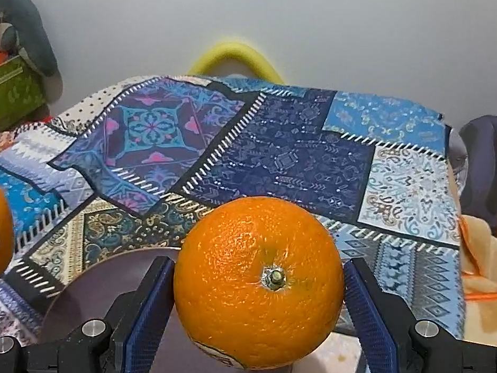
the small orange seen at [259, 274] depth estimate	9.7 cm.
width of the small orange seen at [259, 274]	5.7 cm.
